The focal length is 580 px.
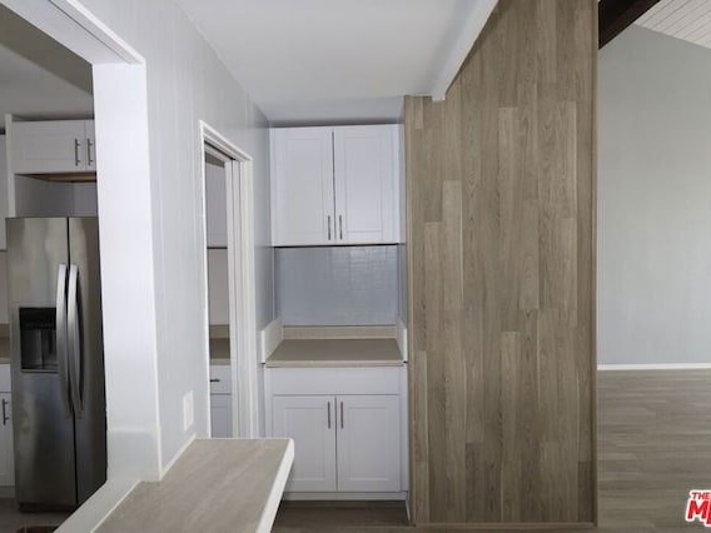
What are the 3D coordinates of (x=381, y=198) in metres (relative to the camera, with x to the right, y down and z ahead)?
(0.18, -0.47, 4.01)

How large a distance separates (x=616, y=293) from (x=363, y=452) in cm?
472

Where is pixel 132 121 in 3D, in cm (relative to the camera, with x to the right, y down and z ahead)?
(-63, -41, 163)

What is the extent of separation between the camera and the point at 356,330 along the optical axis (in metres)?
4.45

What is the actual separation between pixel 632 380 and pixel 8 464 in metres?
6.05

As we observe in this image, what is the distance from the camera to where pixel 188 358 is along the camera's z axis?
2.03 meters

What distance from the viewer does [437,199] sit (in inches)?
127

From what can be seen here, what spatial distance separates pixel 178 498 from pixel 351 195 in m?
2.74

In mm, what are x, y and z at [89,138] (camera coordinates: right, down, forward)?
(-1657, -799, 3601)

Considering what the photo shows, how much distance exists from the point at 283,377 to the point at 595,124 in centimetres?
231

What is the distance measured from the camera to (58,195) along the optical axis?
4.04 m

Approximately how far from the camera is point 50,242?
10.8ft

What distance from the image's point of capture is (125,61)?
1.61 metres

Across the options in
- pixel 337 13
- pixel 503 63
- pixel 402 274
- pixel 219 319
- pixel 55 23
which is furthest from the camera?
pixel 219 319

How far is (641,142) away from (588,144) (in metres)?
4.61

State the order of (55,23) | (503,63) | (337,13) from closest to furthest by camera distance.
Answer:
(55,23)
(337,13)
(503,63)

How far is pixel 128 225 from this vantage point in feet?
5.38

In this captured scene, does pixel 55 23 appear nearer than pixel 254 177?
Yes

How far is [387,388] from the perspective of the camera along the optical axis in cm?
360

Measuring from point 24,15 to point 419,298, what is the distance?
93.6 inches

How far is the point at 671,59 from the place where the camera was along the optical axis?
708 cm

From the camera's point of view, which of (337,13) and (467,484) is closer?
(337,13)

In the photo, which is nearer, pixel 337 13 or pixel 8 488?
pixel 337 13
